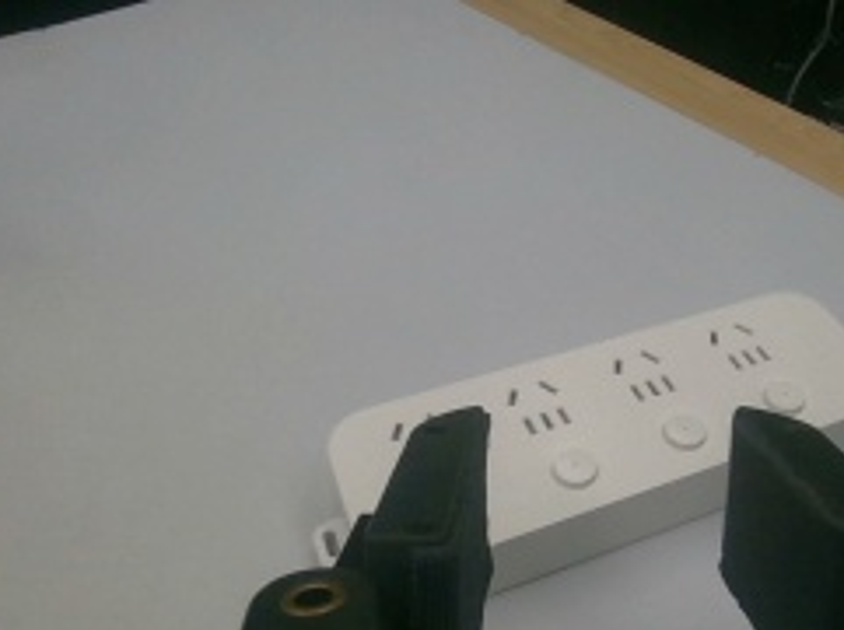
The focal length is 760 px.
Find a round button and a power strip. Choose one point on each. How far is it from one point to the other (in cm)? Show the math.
Round button: pixel (572, 467), depth: about 24.9 cm
Power strip: pixel (611, 435), depth: about 26.0 cm
Offset in the image plane: about 1.7 cm
Depth offset = 26.0 - 24.9 = 1.1 cm
Total distance = sqrt(offset in the image plane^2 + depth offset^2) = sqrt(1.7^2 + 1.1^2) = 2.0 cm
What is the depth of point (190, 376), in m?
0.31
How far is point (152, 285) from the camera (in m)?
0.35
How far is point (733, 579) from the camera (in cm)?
10.1
